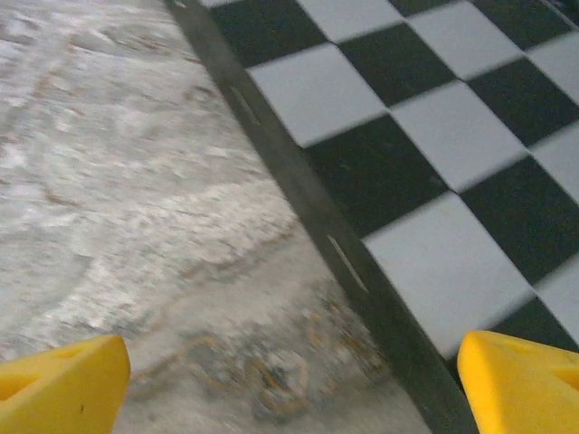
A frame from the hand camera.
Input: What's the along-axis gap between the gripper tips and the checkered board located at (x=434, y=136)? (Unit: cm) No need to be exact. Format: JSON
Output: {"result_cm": 6}
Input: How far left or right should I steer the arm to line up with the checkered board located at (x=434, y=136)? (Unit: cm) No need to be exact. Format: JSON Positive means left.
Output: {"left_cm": -5}
